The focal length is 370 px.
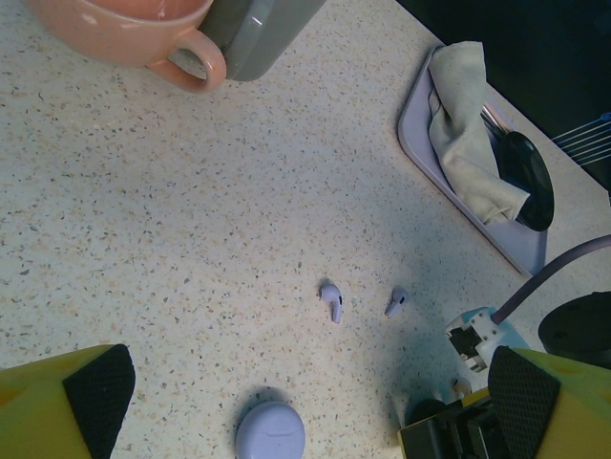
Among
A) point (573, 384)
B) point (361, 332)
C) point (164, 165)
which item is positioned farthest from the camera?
point (361, 332)

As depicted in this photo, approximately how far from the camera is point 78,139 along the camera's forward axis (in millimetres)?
242

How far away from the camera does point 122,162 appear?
0.833 ft

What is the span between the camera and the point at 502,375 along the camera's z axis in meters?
0.091

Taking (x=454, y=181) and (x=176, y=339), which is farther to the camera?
(x=454, y=181)

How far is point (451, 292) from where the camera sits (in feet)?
1.356

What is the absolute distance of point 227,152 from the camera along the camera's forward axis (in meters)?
0.301

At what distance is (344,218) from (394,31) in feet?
0.949

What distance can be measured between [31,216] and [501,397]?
0.822 ft

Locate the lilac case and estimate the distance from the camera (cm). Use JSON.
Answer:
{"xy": [270, 432], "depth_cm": 24.5}

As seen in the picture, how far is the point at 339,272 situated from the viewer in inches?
13.13

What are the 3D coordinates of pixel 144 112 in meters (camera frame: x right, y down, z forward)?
(-0.118, -0.085, 0.271)

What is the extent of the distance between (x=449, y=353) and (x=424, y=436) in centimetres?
13.2

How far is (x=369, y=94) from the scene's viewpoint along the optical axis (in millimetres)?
419

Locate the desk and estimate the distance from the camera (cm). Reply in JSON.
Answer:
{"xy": [172, 249], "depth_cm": 25.8}

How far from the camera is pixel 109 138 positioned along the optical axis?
0.253m

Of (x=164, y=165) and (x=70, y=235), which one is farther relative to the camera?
(x=164, y=165)

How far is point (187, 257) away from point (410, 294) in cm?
22.5

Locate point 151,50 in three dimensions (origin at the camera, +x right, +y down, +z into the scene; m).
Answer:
(-0.094, -0.109, 0.226)
